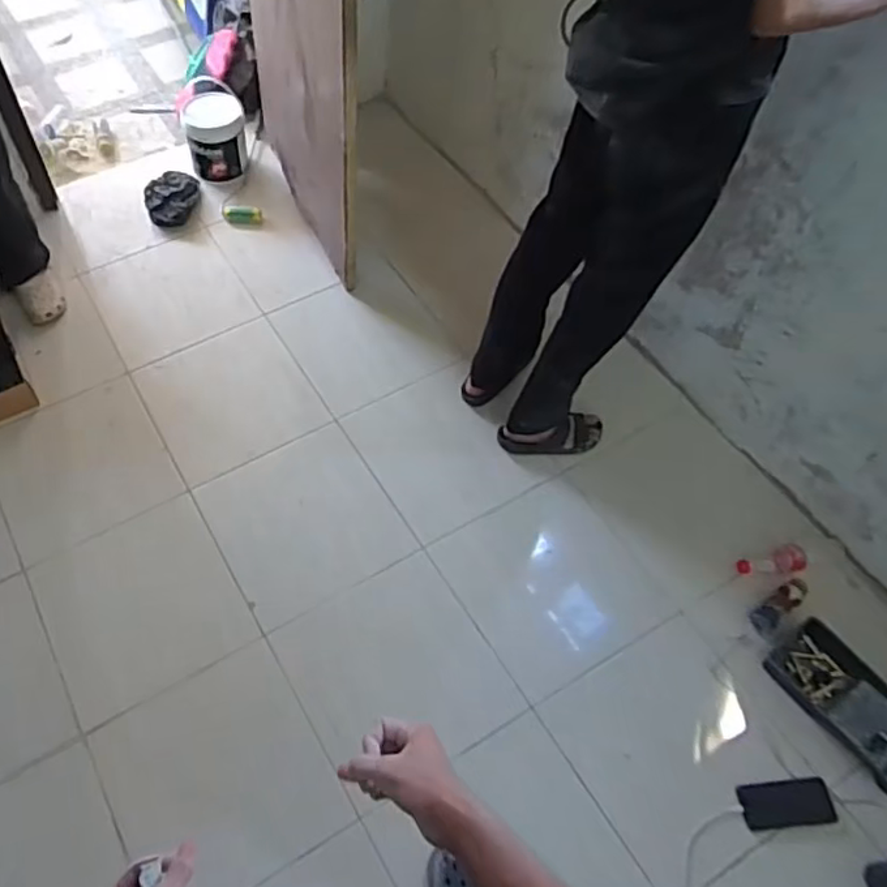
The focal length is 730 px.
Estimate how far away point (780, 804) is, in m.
1.344
